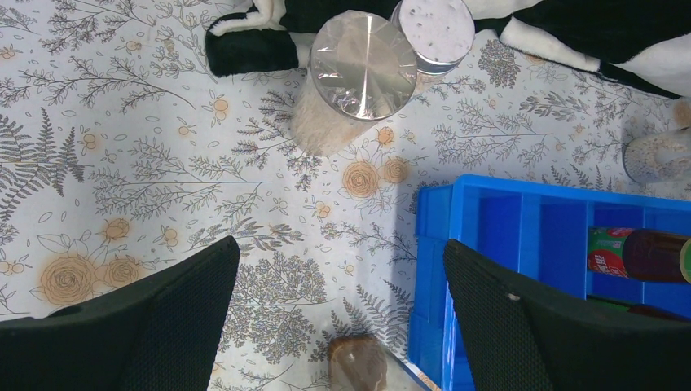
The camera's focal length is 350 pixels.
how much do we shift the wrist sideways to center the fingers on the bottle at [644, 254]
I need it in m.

0.281 m right.

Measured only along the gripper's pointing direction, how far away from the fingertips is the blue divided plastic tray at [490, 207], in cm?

Estimated 16.0 cm.

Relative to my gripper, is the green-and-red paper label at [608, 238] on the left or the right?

Right, as far as I can tell.

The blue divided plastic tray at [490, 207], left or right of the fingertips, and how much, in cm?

Something like 16.0 cm right.

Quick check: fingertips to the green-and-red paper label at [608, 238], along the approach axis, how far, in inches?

Approx. 4.7 in.

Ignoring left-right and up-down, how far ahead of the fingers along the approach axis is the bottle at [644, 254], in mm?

About 88 mm, forward only.

